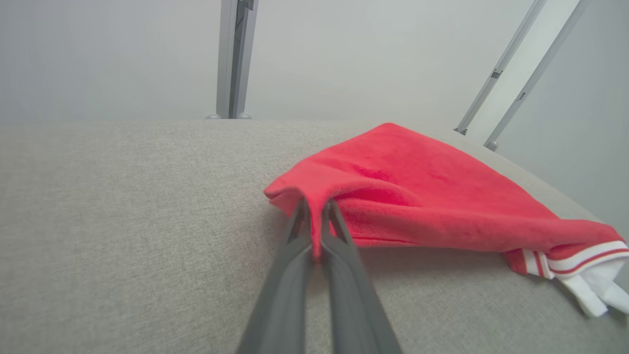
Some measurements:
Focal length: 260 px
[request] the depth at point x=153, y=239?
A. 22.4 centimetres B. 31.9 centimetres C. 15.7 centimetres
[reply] C.
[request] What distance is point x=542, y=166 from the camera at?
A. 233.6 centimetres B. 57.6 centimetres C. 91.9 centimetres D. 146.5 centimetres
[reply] C.
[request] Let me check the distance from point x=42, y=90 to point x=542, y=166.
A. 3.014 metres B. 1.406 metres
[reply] B.
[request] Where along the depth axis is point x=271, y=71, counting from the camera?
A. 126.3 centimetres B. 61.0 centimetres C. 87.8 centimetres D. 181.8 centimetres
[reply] B.
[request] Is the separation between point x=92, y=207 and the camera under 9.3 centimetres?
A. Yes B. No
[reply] B.
